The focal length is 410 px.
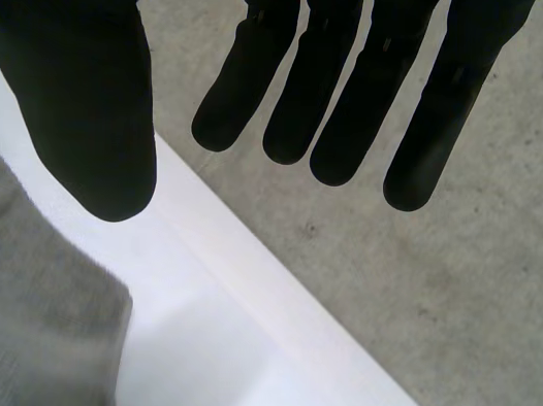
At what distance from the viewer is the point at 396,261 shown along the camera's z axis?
58.1 cm

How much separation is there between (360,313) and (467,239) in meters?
0.189

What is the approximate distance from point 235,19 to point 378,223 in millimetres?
386

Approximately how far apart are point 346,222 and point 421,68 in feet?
0.779

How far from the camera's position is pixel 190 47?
673mm

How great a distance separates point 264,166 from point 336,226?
0.485 feet

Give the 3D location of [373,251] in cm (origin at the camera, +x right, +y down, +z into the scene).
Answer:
(14.9, 7.2, 59.3)

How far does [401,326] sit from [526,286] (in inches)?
6.92

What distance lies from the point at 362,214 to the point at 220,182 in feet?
0.799

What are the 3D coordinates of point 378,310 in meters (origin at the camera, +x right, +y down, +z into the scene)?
(0.159, 0.160, 0.603)

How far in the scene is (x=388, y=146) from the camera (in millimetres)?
564

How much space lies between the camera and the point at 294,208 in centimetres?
63.9

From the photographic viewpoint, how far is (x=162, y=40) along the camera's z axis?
69.3 cm

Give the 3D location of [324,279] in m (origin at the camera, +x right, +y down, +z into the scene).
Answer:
(0.082, 0.119, 0.631)

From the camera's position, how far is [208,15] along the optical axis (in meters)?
0.652

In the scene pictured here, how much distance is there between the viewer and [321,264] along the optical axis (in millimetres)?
630

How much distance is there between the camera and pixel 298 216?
0.637 meters

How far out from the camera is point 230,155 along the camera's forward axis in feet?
2.213
